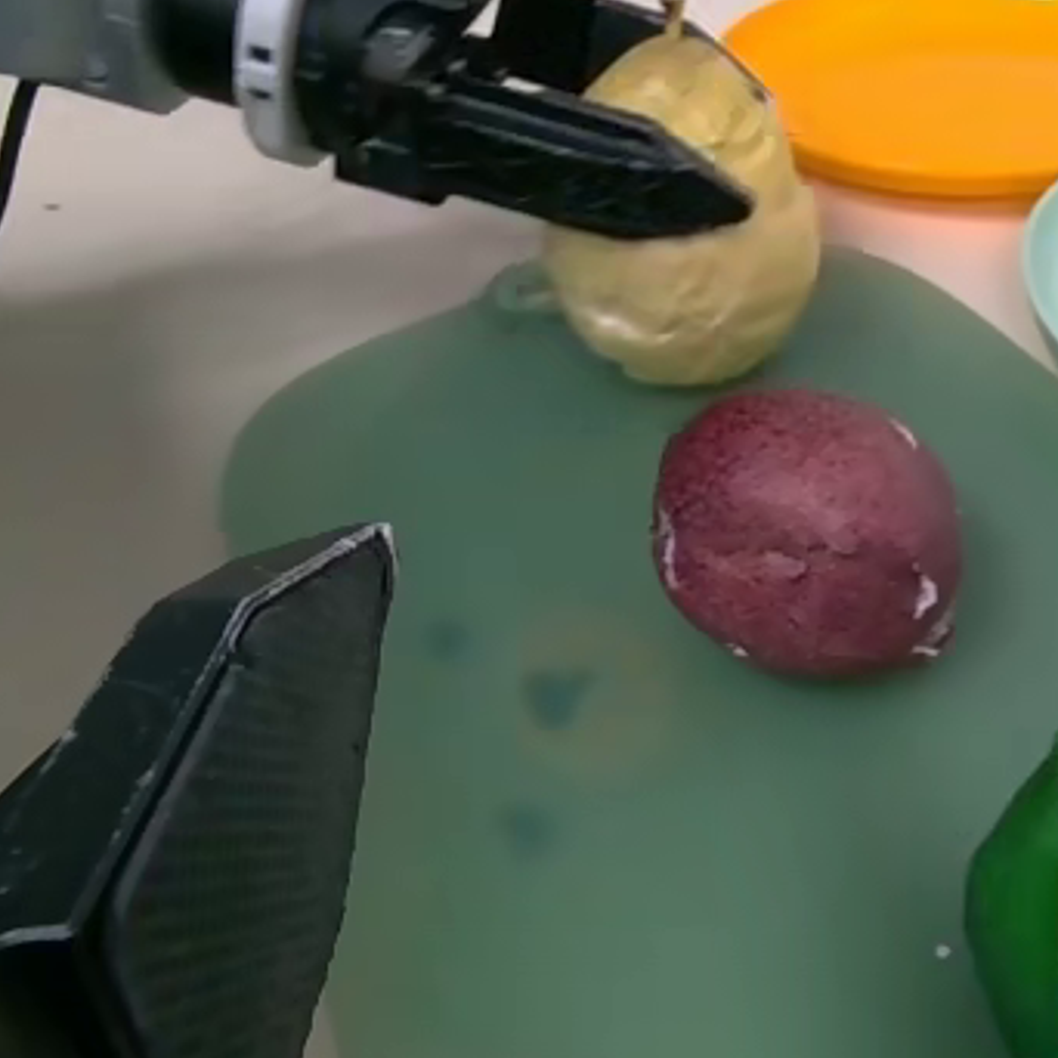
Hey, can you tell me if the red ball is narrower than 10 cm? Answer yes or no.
Yes.
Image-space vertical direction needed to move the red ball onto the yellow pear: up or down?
Up.
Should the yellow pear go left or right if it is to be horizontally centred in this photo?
Left.
